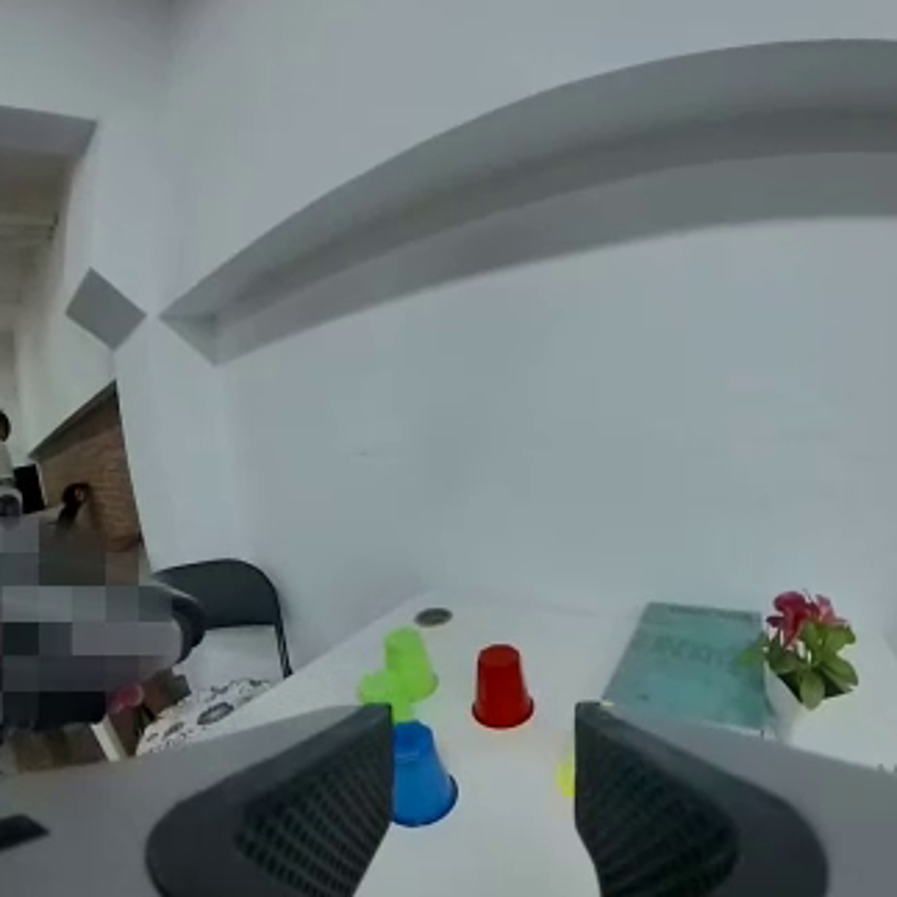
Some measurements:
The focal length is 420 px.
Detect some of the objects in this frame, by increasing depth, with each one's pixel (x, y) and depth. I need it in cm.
1. blue plastic cup: [423, 792], 32.0 cm
2. potted flower plant: [801, 651], 32.8 cm
3. green plastic cup: [381, 687], 41.3 cm
4. red plastic cup: [504, 701], 43.7 cm
5. teal book: [681, 659], 46.2 cm
6. green plastic cup: [406, 656], 49.7 cm
7. black chair: [234, 595], 102.6 cm

